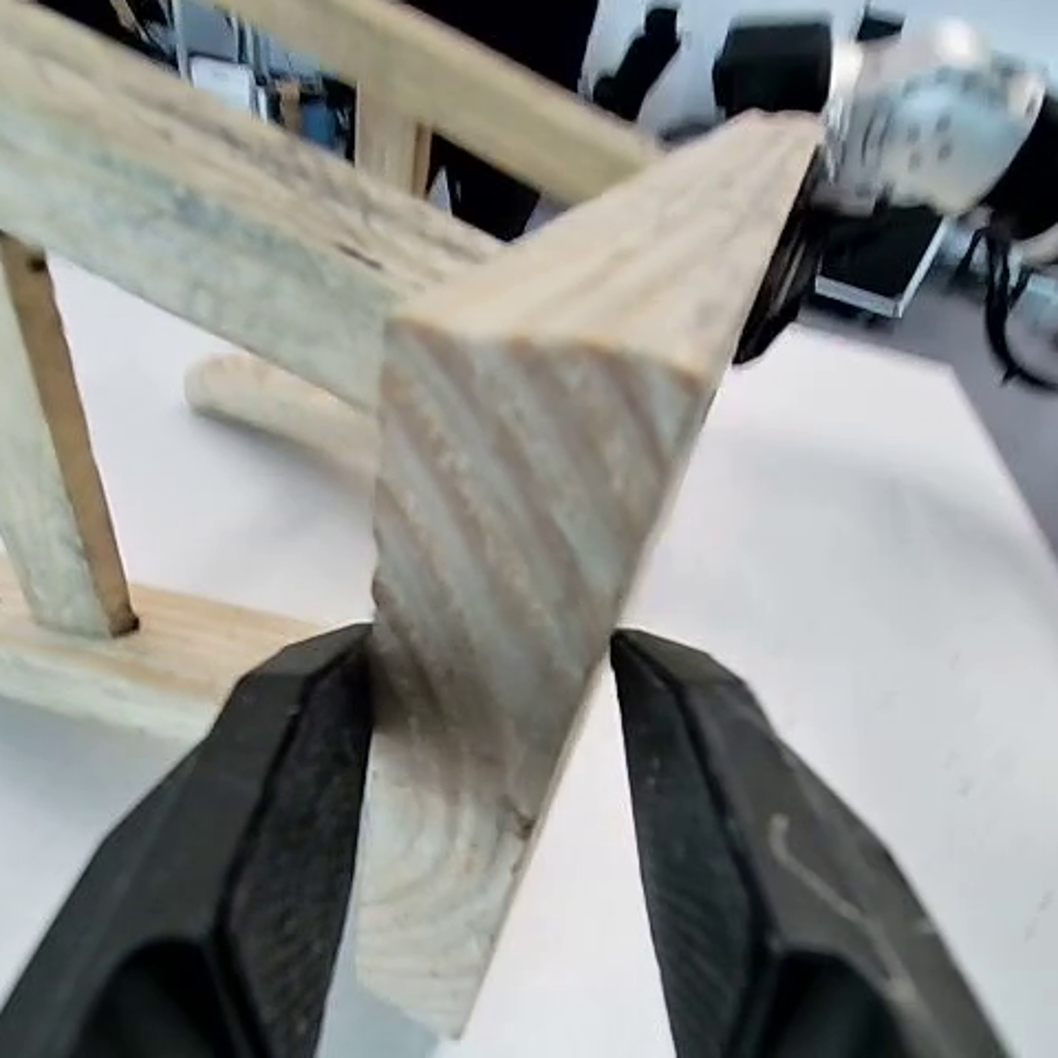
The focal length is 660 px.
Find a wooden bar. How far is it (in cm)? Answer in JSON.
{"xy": [552, 380], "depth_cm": 6.6}
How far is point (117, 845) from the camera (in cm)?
6.0
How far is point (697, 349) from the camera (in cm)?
6.5
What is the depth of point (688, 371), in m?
0.062
